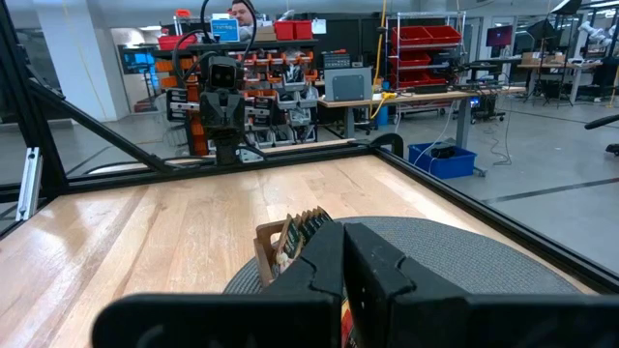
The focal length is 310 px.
Q1. Please identify which of pixel <547, 74> and pixel <304, 160> is nearest the camera.
A1. pixel <304, 160>

Q2. At what distance from the camera does pixel <536, 22> appear? (Unit: feet) Just the number.
A2. 12.3

Q3. What's the range from the camera to pixel <180, 261>? (Unit: feet) Just the number.
A3. 1.3

Q4. Now find how far pixel <582, 20> is from pixel <180, 261>. (Unit: feet) Just the number.
A4. 17.0

